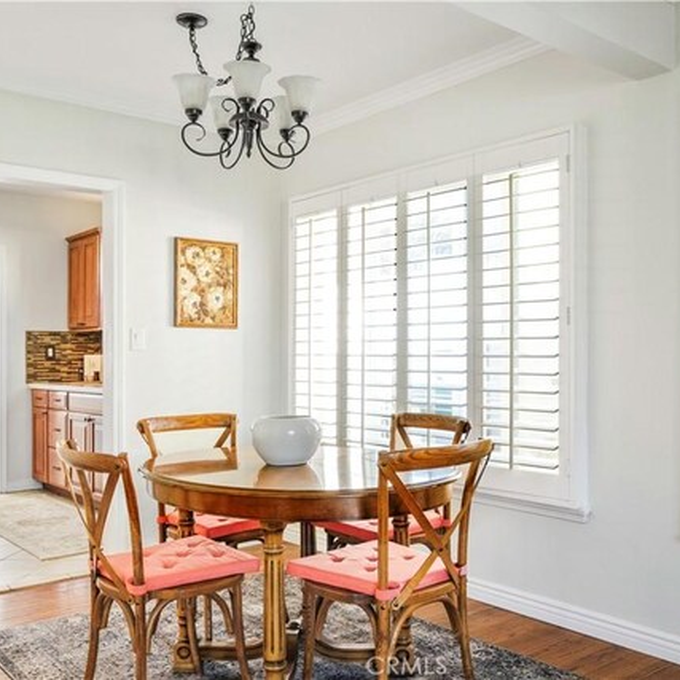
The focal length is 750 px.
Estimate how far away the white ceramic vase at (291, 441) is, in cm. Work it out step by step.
Opposite edges: (251, 439), (321, 439)
Physical size ≈ 25.2 cm
Size in the image = 321 - 251 = 70 px
Distance = focal length · physical size / size in the image = 750 · 25.2 / 70 = 270.0 cm
